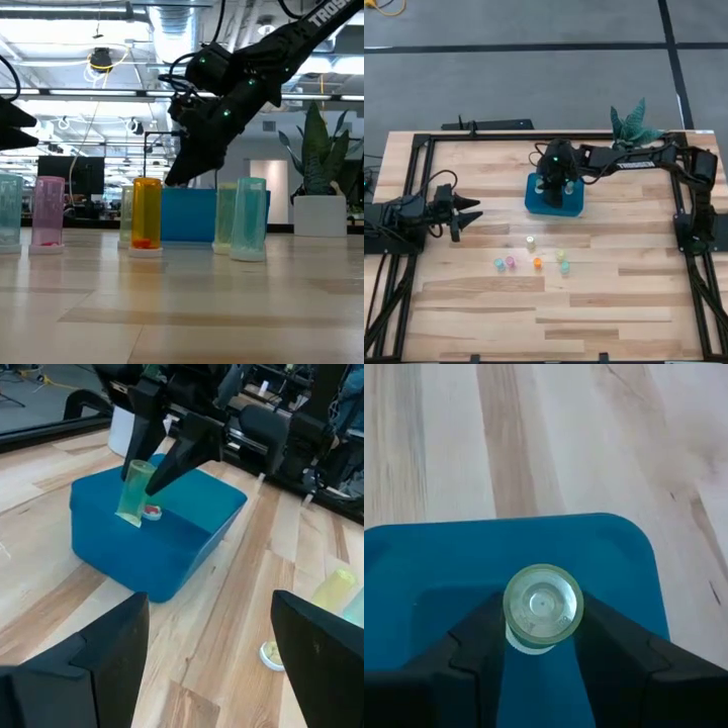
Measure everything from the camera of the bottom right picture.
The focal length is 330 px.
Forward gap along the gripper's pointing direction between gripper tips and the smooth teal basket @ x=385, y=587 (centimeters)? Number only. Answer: 4.9
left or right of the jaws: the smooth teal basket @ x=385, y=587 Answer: left
